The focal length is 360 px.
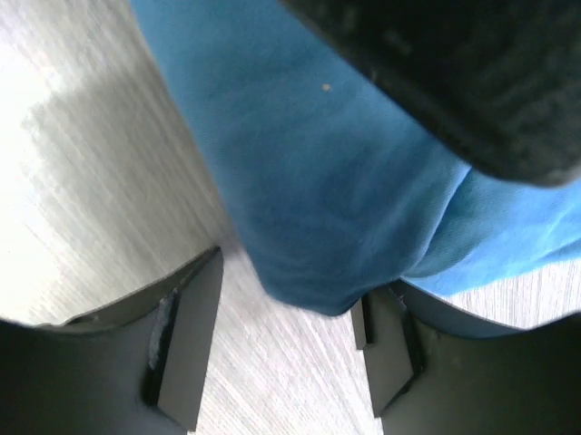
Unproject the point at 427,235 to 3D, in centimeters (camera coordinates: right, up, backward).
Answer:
(3.9, -0.5, -10.3)

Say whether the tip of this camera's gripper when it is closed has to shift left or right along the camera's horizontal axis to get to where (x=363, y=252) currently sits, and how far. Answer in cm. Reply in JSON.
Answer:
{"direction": "right", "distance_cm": 2.4}

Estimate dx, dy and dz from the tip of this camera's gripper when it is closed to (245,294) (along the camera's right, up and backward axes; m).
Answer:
(-0.019, -0.019, -0.019)

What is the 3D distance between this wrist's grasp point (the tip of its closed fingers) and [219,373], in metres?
0.078

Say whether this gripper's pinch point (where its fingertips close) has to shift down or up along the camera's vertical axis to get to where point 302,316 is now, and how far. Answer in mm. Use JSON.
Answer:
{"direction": "down", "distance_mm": 35}

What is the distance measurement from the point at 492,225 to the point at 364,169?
0.051 metres

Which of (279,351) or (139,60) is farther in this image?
(279,351)

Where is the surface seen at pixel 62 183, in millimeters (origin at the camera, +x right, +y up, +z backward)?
(-76, 11, -117)

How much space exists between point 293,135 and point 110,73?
0.216ft

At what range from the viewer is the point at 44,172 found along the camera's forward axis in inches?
4.48

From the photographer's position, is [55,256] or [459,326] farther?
[55,256]

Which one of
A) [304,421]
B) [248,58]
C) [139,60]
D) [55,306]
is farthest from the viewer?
[304,421]

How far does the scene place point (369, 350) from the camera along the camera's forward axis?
0.382 feet

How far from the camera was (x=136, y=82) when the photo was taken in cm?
11.5

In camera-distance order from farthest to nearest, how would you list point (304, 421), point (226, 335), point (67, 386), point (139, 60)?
point (304, 421)
point (226, 335)
point (139, 60)
point (67, 386)

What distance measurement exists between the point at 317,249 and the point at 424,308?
34 millimetres

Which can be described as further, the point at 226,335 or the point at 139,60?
the point at 226,335

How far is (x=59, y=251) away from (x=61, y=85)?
0.187ft

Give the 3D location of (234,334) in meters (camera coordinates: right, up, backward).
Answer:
(-0.028, -0.058, -0.175)

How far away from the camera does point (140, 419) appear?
0.076 meters

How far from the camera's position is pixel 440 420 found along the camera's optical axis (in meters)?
0.068

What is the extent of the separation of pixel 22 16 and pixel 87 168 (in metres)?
0.045

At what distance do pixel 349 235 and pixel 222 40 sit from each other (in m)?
0.061

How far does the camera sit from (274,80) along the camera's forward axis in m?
0.084

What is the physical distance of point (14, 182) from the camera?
0.112 m

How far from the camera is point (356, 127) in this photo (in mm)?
90

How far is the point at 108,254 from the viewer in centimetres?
13.3
